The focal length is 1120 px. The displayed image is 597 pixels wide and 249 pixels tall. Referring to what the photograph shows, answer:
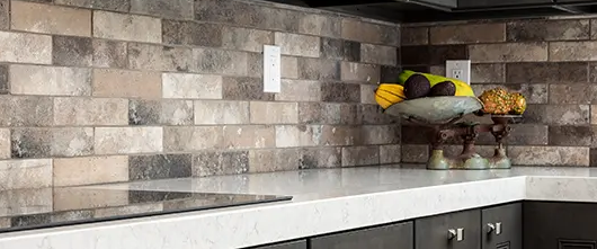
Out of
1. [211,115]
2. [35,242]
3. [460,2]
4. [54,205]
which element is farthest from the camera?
[460,2]

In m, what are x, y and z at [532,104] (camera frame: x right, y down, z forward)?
(0.74, -0.06, 3.62)

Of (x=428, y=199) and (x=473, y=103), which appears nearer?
(x=428, y=199)

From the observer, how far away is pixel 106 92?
241cm

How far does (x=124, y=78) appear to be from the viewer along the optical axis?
8.08 feet

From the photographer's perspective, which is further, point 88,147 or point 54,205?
point 88,147

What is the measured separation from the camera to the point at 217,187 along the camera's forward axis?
91.9 inches

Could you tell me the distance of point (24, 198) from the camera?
72.9 inches

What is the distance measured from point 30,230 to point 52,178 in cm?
93

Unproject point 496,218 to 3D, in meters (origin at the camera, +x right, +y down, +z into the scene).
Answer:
(0.47, 0.23, 2.74)

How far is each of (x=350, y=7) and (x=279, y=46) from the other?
0.35 m

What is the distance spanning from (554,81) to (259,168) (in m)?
1.12

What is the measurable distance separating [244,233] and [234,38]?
1.22 metres

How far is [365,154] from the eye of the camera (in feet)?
11.6

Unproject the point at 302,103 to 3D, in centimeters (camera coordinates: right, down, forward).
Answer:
(1, -6, 317)

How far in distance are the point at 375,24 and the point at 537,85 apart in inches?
21.5

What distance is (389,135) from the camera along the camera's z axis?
3.70m

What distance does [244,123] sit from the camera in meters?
2.90

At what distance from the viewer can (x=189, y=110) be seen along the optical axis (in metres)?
2.68

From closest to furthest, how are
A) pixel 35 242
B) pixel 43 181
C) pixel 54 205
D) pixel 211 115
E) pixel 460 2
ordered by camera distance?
pixel 35 242
pixel 54 205
pixel 43 181
pixel 211 115
pixel 460 2

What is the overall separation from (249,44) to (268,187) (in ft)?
2.24

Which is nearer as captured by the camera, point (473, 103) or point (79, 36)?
point (79, 36)

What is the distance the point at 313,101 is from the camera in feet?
10.6
